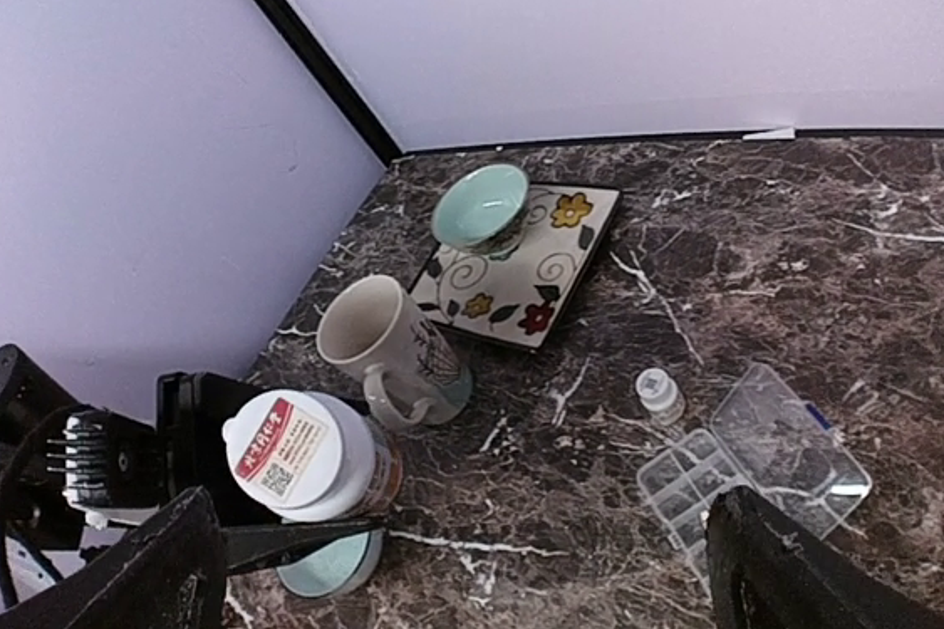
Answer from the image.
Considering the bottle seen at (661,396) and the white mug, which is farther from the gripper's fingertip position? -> the white mug
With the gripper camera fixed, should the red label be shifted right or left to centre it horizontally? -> right
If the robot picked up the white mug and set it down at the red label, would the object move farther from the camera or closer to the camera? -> closer
